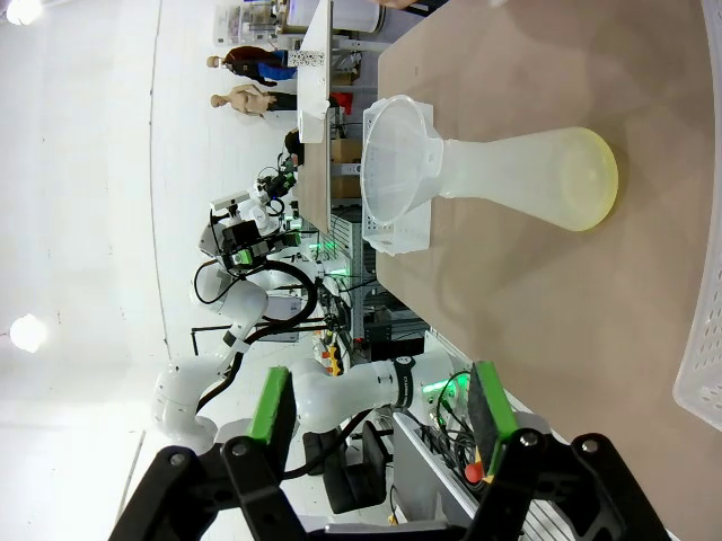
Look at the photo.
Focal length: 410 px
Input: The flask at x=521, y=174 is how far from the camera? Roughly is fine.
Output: 31cm.
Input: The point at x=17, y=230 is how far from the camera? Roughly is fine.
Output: 391cm.
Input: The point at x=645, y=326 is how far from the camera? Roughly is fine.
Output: 31cm.
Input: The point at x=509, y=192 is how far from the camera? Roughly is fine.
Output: 32cm.
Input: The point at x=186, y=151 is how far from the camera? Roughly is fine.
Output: 449cm.
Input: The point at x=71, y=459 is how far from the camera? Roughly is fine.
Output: 289cm.
